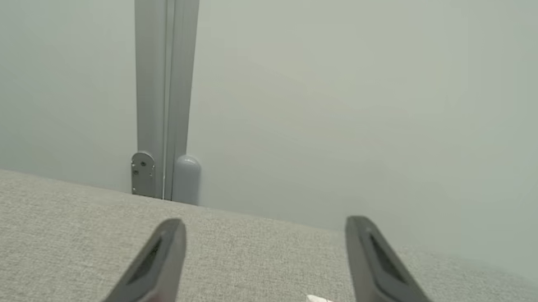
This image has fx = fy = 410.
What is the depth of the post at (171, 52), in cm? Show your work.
Physical size ≈ 7.7 cm
Opposite edges: (135, 52), (195, 53)
Size in pixels = sqrt((195 - 135)^2 + (53 - 52)^2) = 60 px
Depth = focal length * physical size / size in pixels = 410 * 7.7 / 60 = 52.6 cm
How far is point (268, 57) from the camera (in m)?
0.52
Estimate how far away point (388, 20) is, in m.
0.48
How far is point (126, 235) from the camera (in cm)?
29.6
